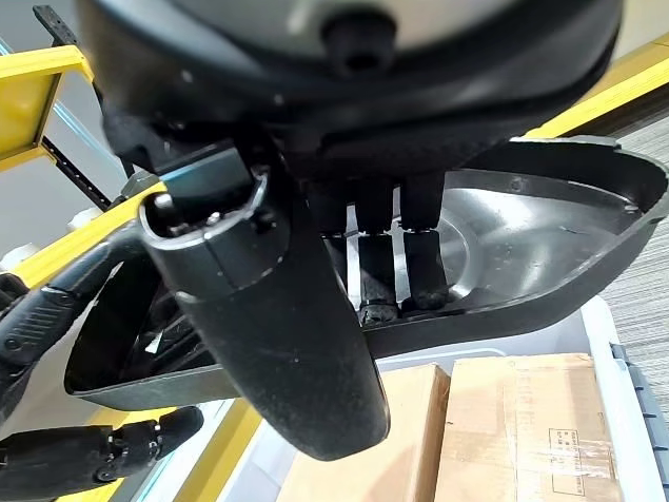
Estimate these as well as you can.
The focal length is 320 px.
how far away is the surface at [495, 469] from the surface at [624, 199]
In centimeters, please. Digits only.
39.7

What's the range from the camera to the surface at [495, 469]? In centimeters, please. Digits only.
39.7

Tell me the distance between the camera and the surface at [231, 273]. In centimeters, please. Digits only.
6.1

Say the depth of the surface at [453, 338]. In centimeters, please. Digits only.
10.9

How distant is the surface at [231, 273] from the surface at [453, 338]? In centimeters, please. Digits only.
8.2

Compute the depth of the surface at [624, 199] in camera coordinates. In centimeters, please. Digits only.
14.8

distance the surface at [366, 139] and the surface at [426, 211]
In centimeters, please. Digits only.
6.1

